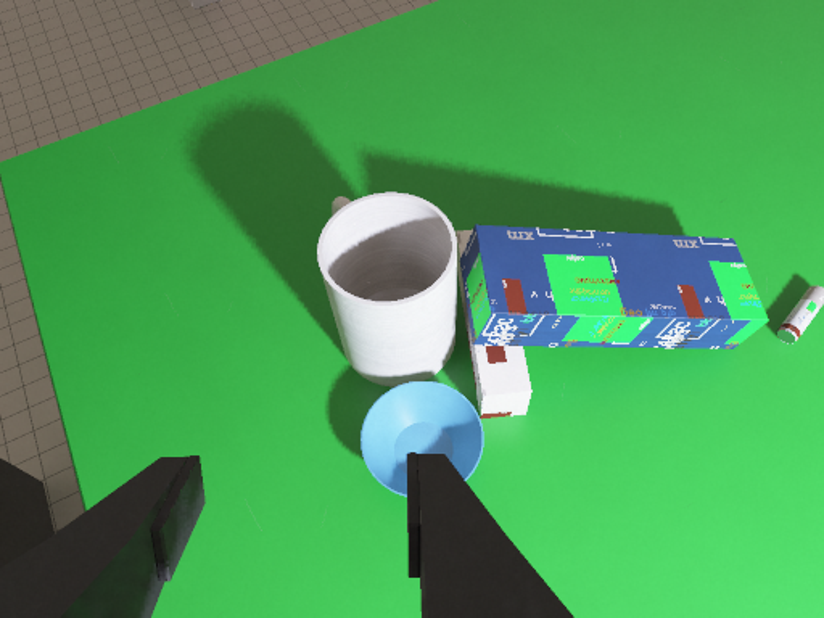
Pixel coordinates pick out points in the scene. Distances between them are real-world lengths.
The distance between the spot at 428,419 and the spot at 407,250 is 0.12 meters.
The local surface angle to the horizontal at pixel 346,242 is 90 deg.
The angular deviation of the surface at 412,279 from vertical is 0 deg.
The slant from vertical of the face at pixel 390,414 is 38 deg.
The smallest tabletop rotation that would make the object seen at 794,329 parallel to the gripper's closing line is 46 deg.
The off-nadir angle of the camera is 31 deg.
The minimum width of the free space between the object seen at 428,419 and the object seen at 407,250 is 0.01 meters.
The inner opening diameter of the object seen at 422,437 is 0.08 meters.
